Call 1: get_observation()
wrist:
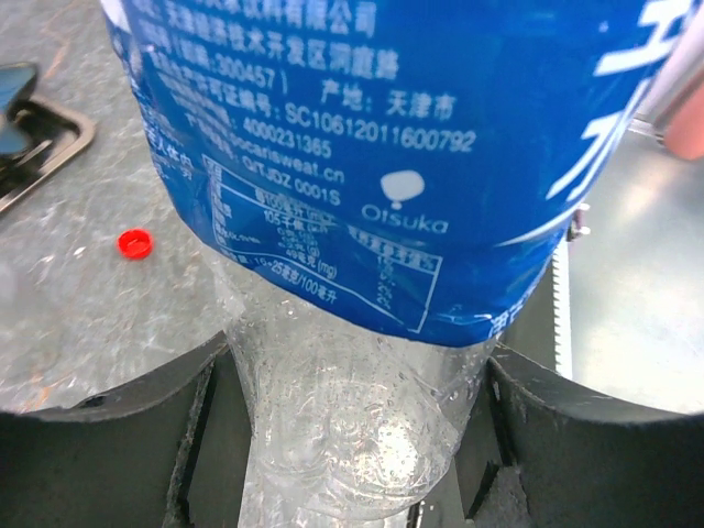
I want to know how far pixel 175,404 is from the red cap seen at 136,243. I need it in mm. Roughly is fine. 385
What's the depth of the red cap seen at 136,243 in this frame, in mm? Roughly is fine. 413
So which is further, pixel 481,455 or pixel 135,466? pixel 481,455
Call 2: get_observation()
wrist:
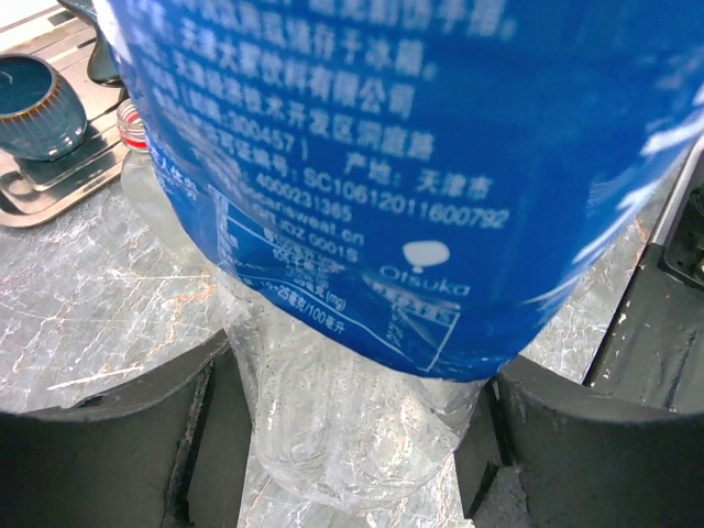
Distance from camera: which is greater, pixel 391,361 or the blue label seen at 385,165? pixel 391,361
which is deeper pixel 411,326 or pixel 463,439 pixel 463,439
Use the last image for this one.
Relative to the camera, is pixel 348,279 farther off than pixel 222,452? No
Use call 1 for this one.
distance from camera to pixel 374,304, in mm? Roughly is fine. 63
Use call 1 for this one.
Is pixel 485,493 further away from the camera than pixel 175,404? Yes
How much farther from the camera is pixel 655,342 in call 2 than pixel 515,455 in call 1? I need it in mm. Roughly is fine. 292
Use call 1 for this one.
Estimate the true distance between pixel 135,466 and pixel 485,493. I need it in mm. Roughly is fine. 76
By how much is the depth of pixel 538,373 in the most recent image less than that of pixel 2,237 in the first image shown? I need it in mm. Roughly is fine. 303
